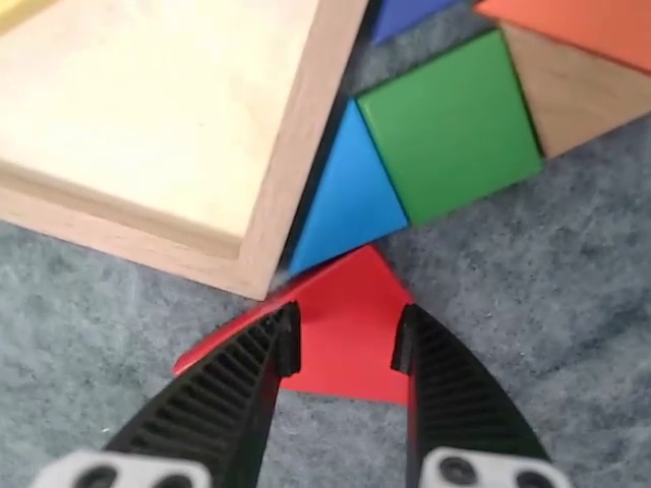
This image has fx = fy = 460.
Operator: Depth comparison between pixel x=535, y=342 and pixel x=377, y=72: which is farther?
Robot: Pixel x=535, y=342.
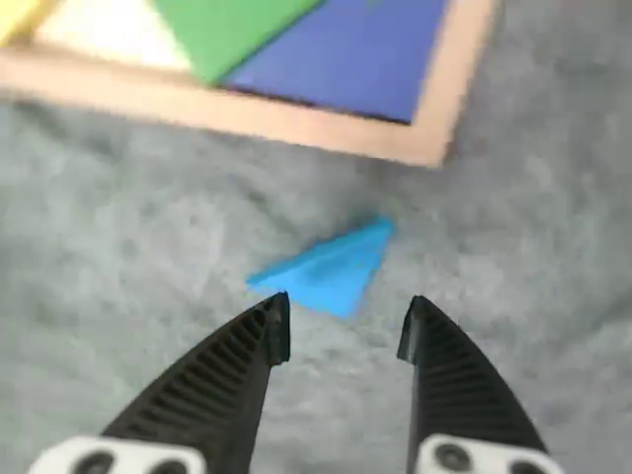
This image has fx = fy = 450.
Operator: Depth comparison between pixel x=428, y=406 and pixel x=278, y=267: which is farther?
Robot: Pixel x=278, y=267.
